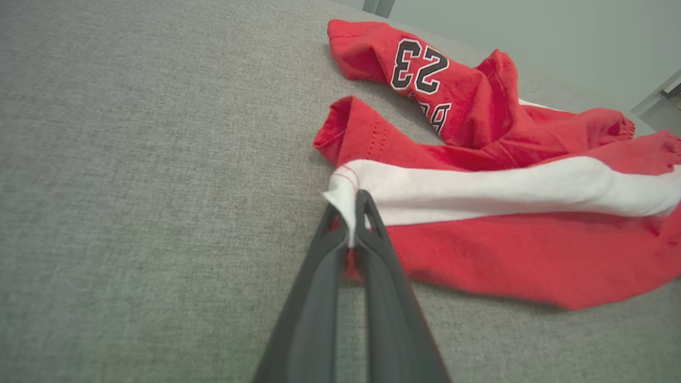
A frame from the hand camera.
which one closer to camera, the surface at 510,158 or the surface at 140,316? Reply in plain English.
=> From the camera's viewpoint, the closer of the surface at 510,158 and the surface at 140,316 is the surface at 140,316.
From the surface at 576,94, how far is the surface at 566,240? Answer in inches. Reply in plain English.
=> The direct distance between the surface at 576,94 and the surface at 566,240 works out to 14.7 inches.
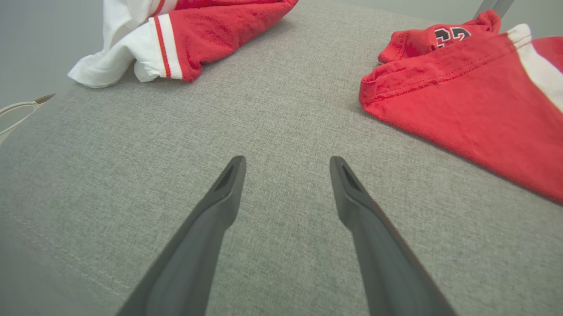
which one closer to camera, the surface at 213,242 or the surface at 85,47? Reply in plain English.
=> From the camera's viewpoint, the closer of the surface at 213,242 and the surface at 85,47 is the surface at 213,242.
From the surface at 213,242, how far is the surface at 173,35? Answer in inches. Reply in plain English.
=> The direct distance between the surface at 213,242 and the surface at 173,35 works out to 7.0 inches.
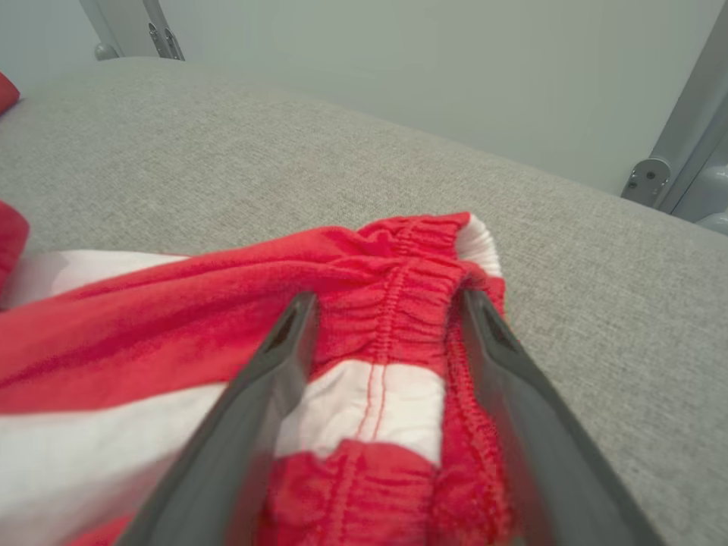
which one closer to camera, the surface at 313,121 or the surface at 327,62? Reply in plain English.
=> From the camera's viewpoint, the closer of the surface at 313,121 and the surface at 327,62 is the surface at 313,121.
From the surface at 693,81, how far is the surface at 327,62? Answer in inches. Reply in plain English.
=> The direct distance between the surface at 693,81 and the surface at 327,62 works out to 17.7 inches.
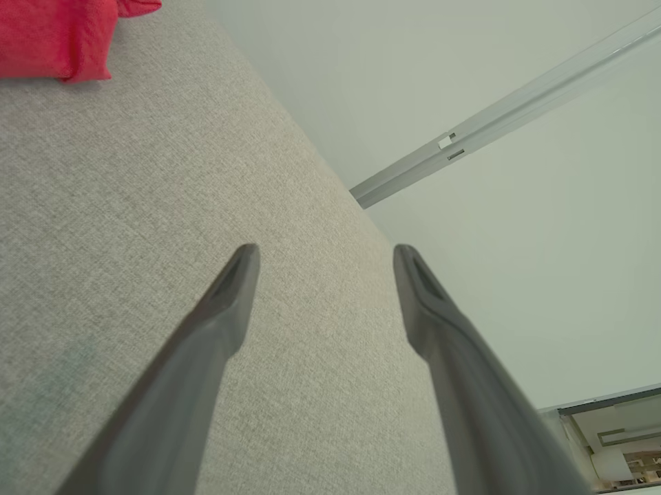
which one closer to camera, the surface at 69,274 or the surface at 421,300? Reply in plain English.
=> From the camera's viewpoint, the closer of the surface at 69,274 and the surface at 421,300 is the surface at 421,300.
From the surface at 310,206, how far is the surface at 422,216? Answer in inches. Reply in plain English.
=> The direct distance between the surface at 310,206 and the surface at 422,216 works out to 21.4 inches.
